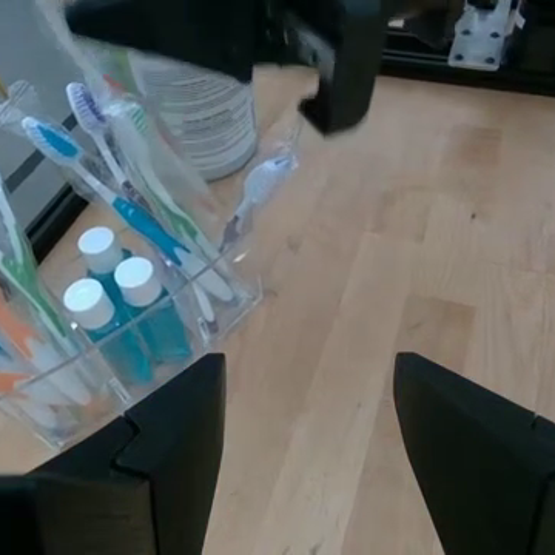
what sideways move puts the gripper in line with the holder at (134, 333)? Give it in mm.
Roughly 87 millimetres left.
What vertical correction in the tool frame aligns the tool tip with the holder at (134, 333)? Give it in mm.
Go 75 millimetres down.
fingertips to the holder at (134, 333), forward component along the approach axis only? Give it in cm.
The holder at (134, 333): 17 centimetres.
